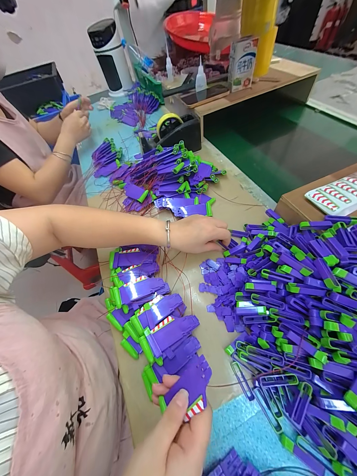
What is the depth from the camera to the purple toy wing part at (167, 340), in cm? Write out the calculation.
Edges: (144, 354), (198, 319)
True size parallel to the image plane ~ 10.5 cm
Size in the image = sqrt((198 - 144)**2 + (354 - 319)**2) = 64 px
Focal length ~ 170 px
Depth = focal length * true size / size in the image = 170 * 10.5 / 64 = 27.9 cm
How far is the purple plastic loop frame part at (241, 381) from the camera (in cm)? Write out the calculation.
Edges: (232, 361), (252, 400)
True size parallel to the image plane ~ 6.4 cm
Size in the image = sqrt((252 - 232)**2 + (400 - 361)**2) = 44 px
Depth = focal length * true size / size in the image = 170 * 6.4 / 44 = 24.7 cm
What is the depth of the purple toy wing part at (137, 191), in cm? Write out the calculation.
Edges: (124, 186), (146, 197)
True size parallel to the image plane ~ 6.8 cm
Size in the image = sqrt((146 - 124)**2 + (197 - 186)**2) = 25 px
Depth = focal length * true size / size in the image = 170 * 6.8 / 25 = 46.2 cm
